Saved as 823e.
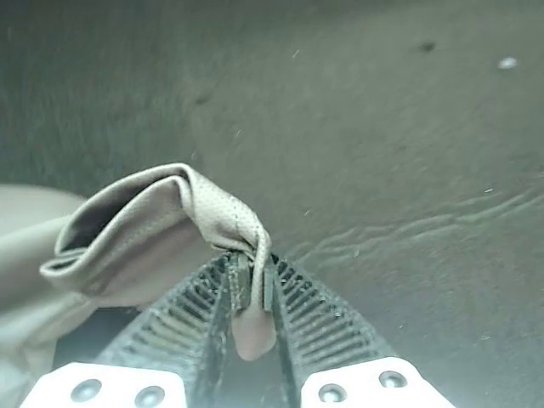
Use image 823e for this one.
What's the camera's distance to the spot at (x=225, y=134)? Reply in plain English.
The depth is 242 millimetres.

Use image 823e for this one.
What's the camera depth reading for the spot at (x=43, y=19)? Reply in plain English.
Roughly 244 millimetres from the viewpoint.

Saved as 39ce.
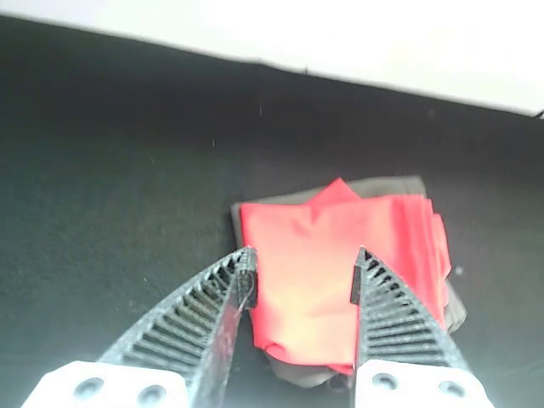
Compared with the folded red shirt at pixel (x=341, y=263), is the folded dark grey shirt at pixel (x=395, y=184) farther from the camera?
yes

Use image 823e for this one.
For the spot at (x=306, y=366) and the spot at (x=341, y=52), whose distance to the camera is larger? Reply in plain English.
The spot at (x=341, y=52), by depth.

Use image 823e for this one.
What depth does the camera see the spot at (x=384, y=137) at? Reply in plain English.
247 millimetres, roughly.

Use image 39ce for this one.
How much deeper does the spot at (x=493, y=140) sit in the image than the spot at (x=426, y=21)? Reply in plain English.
Close to 94 millimetres.

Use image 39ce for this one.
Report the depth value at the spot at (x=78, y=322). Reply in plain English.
302 millimetres from the camera.

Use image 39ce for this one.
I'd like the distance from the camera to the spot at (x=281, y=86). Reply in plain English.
I'd say 432 millimetres.

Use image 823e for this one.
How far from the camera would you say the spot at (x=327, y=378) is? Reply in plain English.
76 millimetres.

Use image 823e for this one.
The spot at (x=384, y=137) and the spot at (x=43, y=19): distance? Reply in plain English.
They're about 228 millimetres apart.

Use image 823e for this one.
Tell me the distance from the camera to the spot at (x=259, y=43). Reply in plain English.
Maybe 248 millimetres.

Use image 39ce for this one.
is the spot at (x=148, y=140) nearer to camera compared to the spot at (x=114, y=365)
no

